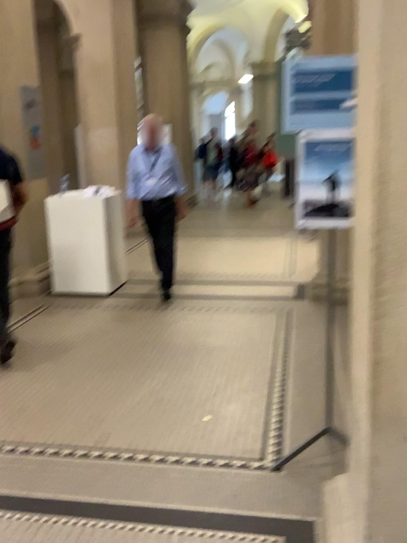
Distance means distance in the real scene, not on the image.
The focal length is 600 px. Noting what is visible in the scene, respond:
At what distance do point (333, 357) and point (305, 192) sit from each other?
172 cm

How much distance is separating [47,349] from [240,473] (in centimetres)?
220

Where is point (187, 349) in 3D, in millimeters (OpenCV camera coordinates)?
(-115, 566, 4379)

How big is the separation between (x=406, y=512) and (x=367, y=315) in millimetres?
509

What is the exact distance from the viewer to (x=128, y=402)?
11.5ft

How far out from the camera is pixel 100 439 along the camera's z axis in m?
3.07

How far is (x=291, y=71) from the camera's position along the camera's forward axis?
2.56 metres

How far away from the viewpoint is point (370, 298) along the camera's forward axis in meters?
1.54

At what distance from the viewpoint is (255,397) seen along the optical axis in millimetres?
3537

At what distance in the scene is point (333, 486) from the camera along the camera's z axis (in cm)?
215

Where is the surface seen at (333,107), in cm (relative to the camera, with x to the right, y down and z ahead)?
(55, -70, 256)

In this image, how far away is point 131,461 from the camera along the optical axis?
2839 millimetres

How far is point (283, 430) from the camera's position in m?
3.10

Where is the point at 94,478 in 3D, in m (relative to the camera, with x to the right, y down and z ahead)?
(-0.49, 0.93, 2.70)

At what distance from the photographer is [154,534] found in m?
2.32

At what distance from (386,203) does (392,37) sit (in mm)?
366
